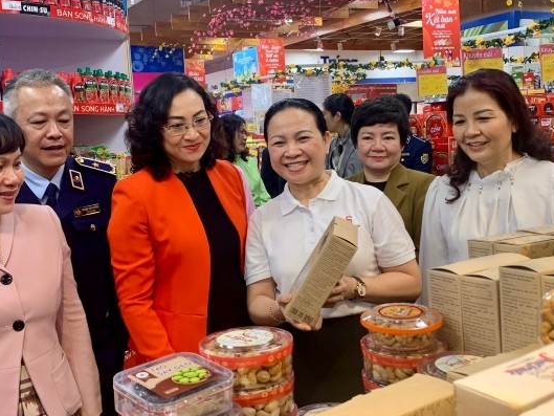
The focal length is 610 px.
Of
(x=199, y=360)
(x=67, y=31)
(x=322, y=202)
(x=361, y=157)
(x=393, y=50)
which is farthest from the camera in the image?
(x=393, y=50)

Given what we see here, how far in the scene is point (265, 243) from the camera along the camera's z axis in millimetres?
2109

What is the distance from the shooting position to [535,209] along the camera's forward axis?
7.53 feet

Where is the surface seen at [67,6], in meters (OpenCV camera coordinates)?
(-1.16, -1.12, 3.33)

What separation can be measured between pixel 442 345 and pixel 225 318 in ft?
2.89

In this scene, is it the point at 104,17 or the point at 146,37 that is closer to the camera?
the point at 104,17

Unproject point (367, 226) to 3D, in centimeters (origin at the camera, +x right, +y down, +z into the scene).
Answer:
(31, 7, 212)

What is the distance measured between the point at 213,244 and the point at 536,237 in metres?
1.05

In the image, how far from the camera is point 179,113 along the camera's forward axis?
81.5 inches

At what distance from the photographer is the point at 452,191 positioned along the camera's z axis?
2.52 metres

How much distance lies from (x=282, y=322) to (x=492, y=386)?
108cm

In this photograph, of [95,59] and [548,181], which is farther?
[95,59]

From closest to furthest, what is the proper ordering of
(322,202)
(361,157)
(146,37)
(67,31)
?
(322,202) < (361,157) < (67,31) < (146,37)

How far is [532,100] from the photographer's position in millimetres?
5483

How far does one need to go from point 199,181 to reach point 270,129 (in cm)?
34

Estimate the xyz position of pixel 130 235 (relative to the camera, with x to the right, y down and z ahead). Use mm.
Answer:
(-494, 92, 2037)

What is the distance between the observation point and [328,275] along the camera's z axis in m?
1.61

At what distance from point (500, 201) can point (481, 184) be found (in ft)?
0.39

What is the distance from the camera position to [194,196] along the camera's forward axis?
219cm

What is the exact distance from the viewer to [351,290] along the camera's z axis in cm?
190

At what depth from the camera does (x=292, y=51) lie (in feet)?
64.9

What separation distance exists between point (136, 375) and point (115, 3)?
3.09 meters

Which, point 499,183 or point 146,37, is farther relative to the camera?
point 146,37
